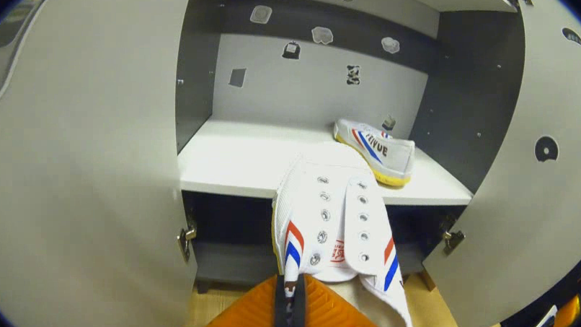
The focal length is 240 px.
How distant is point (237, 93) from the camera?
0.34 meters

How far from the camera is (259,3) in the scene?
0.27 metres

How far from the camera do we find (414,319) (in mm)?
273

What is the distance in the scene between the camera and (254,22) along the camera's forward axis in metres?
0.29

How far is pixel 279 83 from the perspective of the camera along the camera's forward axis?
34.6 cm

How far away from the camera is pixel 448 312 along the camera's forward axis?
277mm
